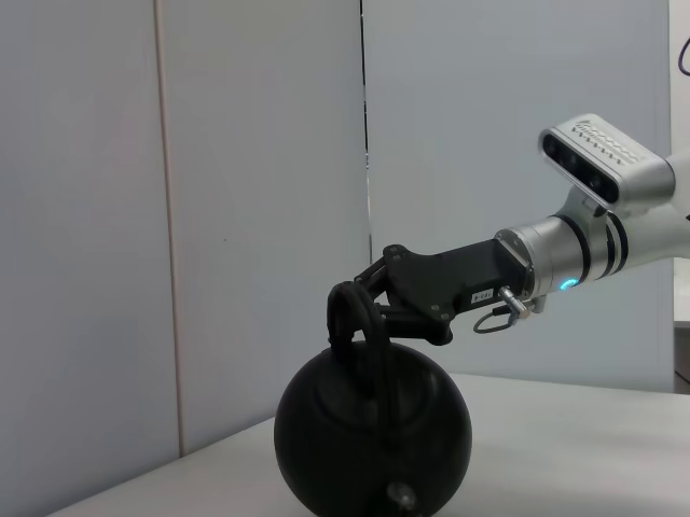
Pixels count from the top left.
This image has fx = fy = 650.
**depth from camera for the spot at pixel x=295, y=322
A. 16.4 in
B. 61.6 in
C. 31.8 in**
C

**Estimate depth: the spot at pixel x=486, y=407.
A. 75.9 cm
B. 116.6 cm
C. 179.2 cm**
A

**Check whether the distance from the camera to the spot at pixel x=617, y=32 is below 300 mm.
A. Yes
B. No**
B

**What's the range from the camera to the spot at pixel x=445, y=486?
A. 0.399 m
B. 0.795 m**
A

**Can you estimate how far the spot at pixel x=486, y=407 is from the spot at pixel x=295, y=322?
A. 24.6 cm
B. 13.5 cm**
A

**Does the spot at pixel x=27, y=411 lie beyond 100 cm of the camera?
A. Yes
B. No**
B

